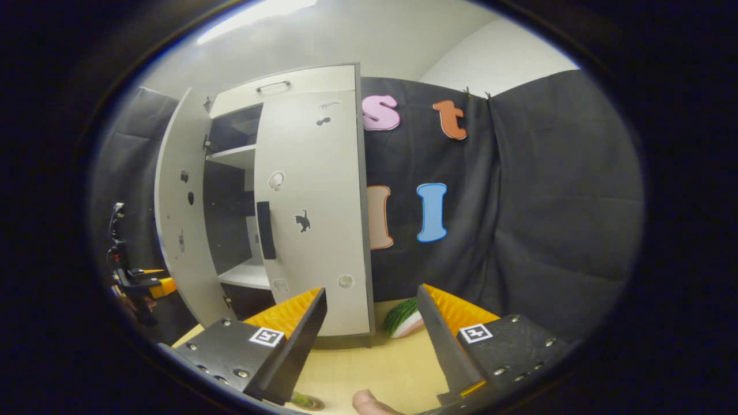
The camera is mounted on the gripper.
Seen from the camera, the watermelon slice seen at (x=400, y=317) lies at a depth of 556 millimeters.
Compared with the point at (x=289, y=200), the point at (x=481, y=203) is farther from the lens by 455 millimeters.
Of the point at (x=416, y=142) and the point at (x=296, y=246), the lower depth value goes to the point at (x=296, y=246).
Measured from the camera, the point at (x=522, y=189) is 723 millimeters away.
